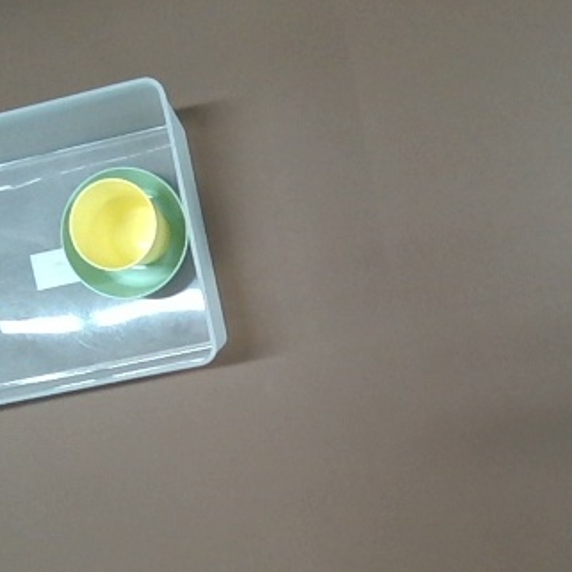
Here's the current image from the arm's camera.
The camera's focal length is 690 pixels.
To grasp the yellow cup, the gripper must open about 7.5 cm.
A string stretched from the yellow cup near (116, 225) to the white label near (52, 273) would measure 12.0 cm.
